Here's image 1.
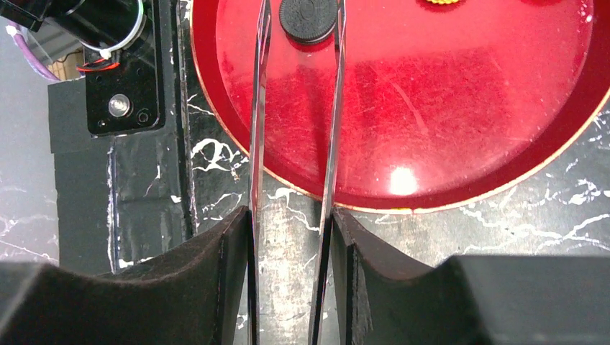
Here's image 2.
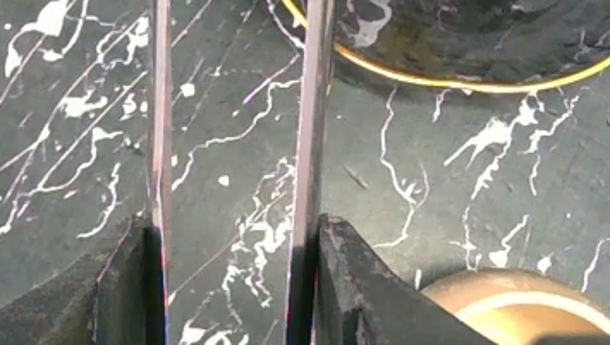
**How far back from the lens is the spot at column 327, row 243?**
Approximately 12.5 cm.

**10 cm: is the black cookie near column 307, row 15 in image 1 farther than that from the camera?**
Yes.

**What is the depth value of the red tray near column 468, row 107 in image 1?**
22.5 cm or so.

